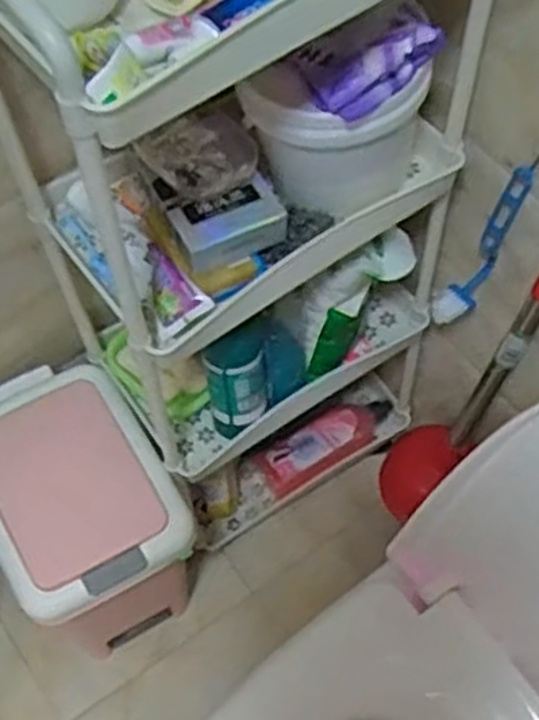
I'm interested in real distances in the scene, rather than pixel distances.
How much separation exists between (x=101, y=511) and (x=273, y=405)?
8.82 inches

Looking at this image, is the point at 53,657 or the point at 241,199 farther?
the point at 53,657

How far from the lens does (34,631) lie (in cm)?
118.2

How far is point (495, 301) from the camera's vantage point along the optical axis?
1.00 metres

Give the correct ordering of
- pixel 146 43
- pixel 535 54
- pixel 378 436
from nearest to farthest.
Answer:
pixel 146 43
pixel 535 54
pixel 378 436

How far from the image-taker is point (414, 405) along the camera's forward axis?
1311 mm

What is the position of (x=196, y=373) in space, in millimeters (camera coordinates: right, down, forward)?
(-83, 16, 1019)

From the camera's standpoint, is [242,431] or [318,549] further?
[318,549]

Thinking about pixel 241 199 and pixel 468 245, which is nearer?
pixel 241 199

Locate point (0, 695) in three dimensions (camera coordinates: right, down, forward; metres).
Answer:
(-0.352, 0.439, 1.153)

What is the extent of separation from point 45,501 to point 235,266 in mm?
341

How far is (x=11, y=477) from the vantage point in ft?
3.13

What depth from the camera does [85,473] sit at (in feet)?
3.14

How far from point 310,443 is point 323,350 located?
255mm

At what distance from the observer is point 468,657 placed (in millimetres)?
773

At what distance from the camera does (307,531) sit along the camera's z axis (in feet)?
4.10

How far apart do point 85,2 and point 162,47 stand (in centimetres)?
5.9

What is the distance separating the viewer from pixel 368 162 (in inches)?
32.28

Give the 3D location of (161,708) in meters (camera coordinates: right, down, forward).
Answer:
(-0.141, 0.453, 1.150)

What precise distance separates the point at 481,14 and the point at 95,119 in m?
0.36

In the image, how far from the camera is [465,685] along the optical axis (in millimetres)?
767

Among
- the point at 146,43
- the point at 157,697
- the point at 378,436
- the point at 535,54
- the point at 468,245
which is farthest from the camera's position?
the point at 378,436

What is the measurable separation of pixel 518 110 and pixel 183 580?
0.71m
